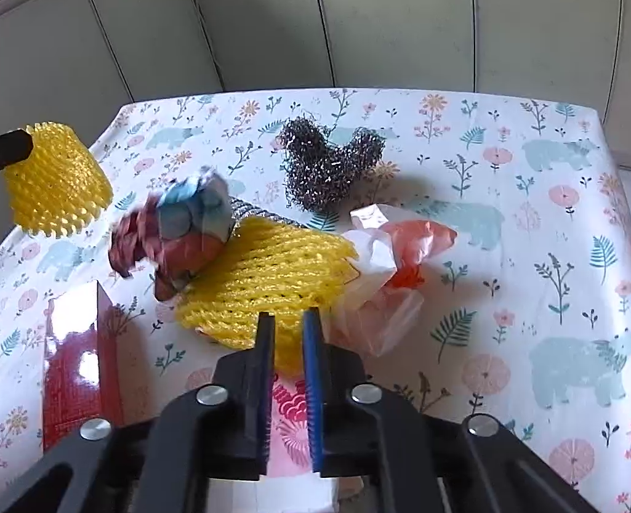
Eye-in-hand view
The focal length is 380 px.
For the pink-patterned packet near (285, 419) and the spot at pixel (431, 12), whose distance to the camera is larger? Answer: The spot at pixel (431, 12)
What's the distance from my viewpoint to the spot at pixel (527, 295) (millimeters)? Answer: Approximately 178 mm
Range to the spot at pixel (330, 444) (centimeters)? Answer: Approximately 7.1 cm
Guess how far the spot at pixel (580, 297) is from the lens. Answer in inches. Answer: Approximately 6.6 in
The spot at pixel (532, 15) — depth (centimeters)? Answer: Approximately 65.1 cm
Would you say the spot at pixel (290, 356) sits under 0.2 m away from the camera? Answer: Yes
